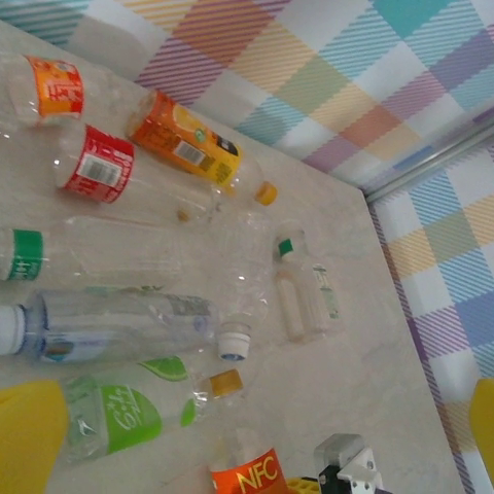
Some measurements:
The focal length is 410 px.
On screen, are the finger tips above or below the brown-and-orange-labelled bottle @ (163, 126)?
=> below
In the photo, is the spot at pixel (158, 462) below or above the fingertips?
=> below
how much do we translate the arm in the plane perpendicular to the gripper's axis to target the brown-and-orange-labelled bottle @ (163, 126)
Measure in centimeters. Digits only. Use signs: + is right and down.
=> (-10.8, -0.1)
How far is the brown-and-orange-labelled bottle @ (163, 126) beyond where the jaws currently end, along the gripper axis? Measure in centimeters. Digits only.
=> 37.8
